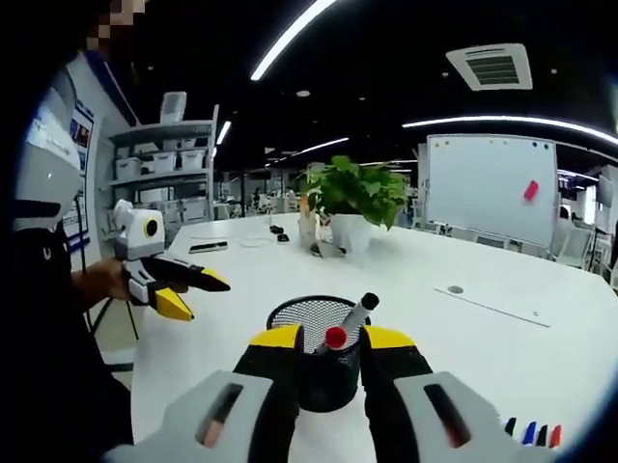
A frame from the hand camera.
> the depth at the point at (365, 310) (millimeters)? Leave out the unit.
164
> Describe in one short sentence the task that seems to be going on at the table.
A robot seems to be handling a marker at a black mesh pen holder.
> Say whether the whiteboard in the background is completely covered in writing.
No, the whiteboard is mostly blank.
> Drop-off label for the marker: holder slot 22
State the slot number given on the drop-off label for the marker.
Slot 22
> Need depth of the point at (187, 213) from the camera. Give it in millimeters. Leave out the unit.
2032
> how much farther is the point at (193, 138) compared to the shelf at (164, 164)
Give it in millimeters. Leave out the unit.
456
> Give me the depth of the point at (195, 267). Give it in millimeters. Leave out the unit.
243
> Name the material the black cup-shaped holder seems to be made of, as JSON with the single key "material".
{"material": "metal mesh"}
